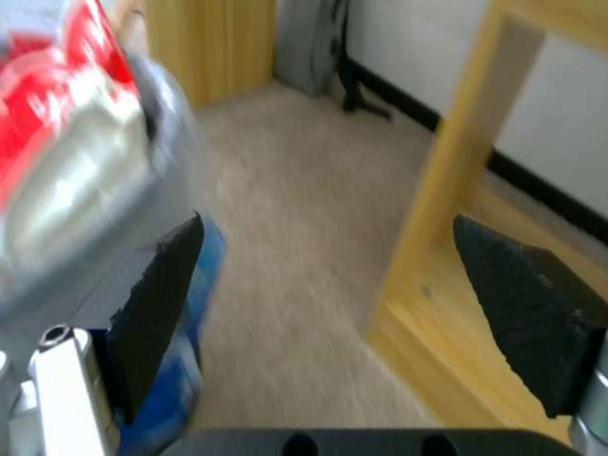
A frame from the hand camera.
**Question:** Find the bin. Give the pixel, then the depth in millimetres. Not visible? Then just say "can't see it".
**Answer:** (82, 189), 154 mm

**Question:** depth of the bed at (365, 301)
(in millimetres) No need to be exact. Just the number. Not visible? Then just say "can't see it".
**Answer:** can't see it

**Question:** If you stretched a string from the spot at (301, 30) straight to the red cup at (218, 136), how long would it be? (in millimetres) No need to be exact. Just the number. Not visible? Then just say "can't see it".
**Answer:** can't see it

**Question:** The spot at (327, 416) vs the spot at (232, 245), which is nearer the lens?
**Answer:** spot at (327, 416)

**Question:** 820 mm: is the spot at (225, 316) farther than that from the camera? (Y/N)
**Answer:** N

